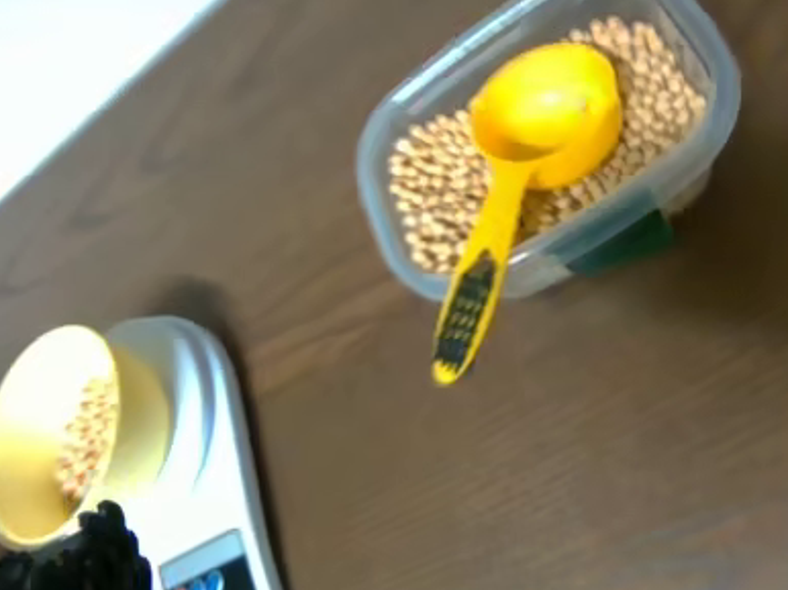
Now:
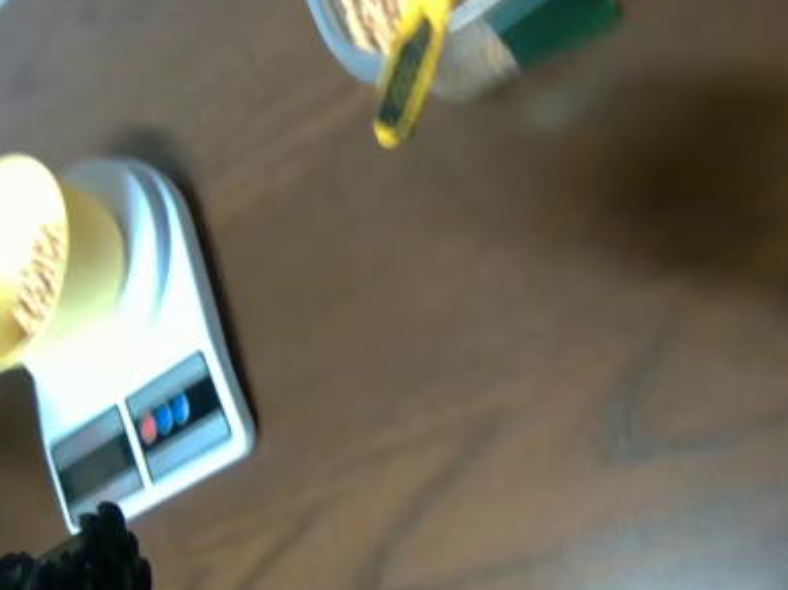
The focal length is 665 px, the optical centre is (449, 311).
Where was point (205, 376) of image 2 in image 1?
[240, 555]
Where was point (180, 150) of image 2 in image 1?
[230, 308]
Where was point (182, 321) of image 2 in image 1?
[222, 493]
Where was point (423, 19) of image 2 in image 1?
[487, 259]
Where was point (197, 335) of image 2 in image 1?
[235, 511]
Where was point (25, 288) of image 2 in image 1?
[70, 448]
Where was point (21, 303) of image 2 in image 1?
[66, 465]
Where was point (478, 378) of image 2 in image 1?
out of view
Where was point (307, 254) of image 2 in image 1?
[351, 433]
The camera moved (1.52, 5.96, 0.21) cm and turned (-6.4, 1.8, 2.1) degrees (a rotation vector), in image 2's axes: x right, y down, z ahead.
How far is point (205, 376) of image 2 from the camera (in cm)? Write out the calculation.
Match in image 1: (240, 555)
Lens distortion: small
Without the rotation = (240, 555) rotated by (6.4, -1.8, -2.1) degrees = (232, 483)
Shift in y = 483 − 376 = 107 px
Pixels from centre = 483 − 311 = 172 px
Depth = (focal length × move down − pixels from centre × move ahead) / shift = (665 × 5.96 − 172 × 0.21) / 107 = (3963.4 − 36.12) / 107 = 3927.28 / 107 = 36.7 cm
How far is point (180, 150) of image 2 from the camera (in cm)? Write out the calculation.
Match in image 1: (230, 308)
Lens distortion: small
Without the rotation = (230, 308) rotated by (6.4, -1.8, -2.1) degrees = (204, 242)
Shift in y = 242 − 150 = 92 px
Pixels from centre = 242 − 311 = -69 px
Depth = (focal length × move down − pixels from centre × move ahead) / shift = (665 × 5.96 − (-69) × 0.21) / 92 = (3963.4 − (-14.49)) / 92 = 3977.89 / 92 = 43.2 cm
